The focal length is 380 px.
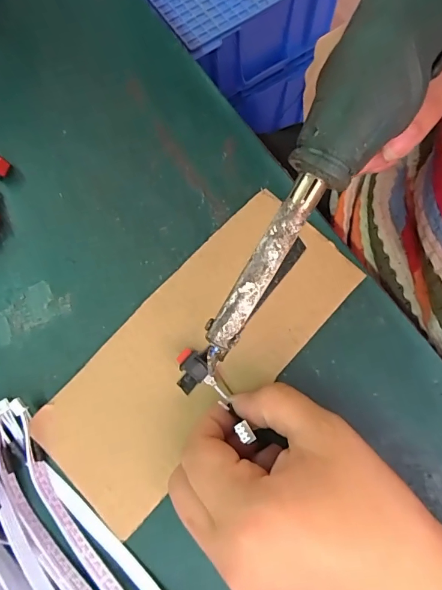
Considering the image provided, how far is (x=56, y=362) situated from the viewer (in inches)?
8.79

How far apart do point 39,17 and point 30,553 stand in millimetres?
364

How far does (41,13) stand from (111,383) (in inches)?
11.50

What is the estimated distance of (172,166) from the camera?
0.250 meters

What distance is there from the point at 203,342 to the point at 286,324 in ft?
0.162

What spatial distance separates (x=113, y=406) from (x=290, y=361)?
10.2 centimetres

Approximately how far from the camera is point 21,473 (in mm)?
212

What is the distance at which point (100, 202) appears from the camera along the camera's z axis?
0.244m

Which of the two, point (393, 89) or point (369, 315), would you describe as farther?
point (369, 315)

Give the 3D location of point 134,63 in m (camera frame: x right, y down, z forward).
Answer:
(-0.065, -0.173, 0.276)

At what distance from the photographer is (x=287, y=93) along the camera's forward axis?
84.9 centimetres

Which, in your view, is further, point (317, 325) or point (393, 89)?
point (317, 325)

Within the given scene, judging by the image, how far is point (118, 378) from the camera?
21.9 cm

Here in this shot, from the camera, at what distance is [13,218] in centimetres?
24.5

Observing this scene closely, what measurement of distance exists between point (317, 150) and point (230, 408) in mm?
131

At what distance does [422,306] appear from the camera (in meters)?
0.285

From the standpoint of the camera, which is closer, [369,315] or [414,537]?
[414,537]

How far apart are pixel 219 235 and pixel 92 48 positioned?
0.190 meters

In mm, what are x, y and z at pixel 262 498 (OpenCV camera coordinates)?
(15, 75, 147)

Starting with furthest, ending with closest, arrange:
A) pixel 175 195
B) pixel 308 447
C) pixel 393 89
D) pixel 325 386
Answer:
pixel 175 195 > pixel 325 386 > pixel 308 447 > pixel 393 89

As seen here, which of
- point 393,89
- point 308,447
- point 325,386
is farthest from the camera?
point 325,386

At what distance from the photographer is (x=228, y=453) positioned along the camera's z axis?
168mm

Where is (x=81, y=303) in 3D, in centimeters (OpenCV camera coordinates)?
(-8.5, 0.5, 23.2)
